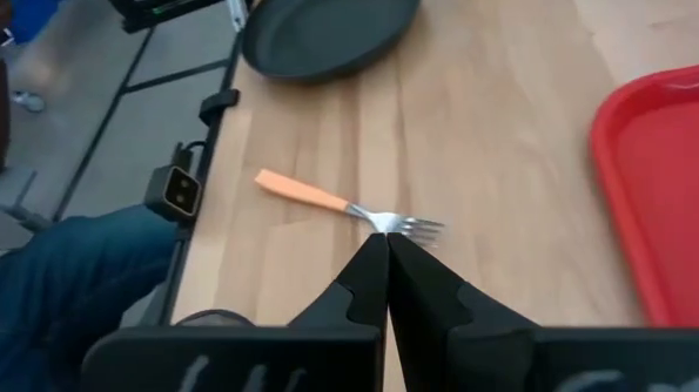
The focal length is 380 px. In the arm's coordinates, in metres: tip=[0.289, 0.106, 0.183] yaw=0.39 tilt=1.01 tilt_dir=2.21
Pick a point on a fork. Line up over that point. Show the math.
Fork: pixel (345, 208)
Where the gripper would land: (466, 356)
Gap right in the picture ≈ -0.080 m
Gap up in the picture ≈ 0.124 m
Picture right, in the arm's axes = (cos(yaw), sin(yaw)) = (cos(0.39), sin(0.39)) = (0.925, 0.380)
Picture up, in the arm's axes = (-sin(yaw), cos(yaw)) = (-0.380, 0.925)
Move = gap right * picture right + gap up * picture up = -0.080 * (0.925, 0.380) + 0.124 * (-0.380, 0.925) = (-0.121, 0.084) m
Goal = tip + move = (0.289, 0.106) + (-0.121, 0.084) = (0.168, 0.190) m
Distance to move = sqrt((-0.121)^2 + 0.084^2) = 0.147 m
Already lined up (within 0.02 m)? 0.147 >= 0.02, so no
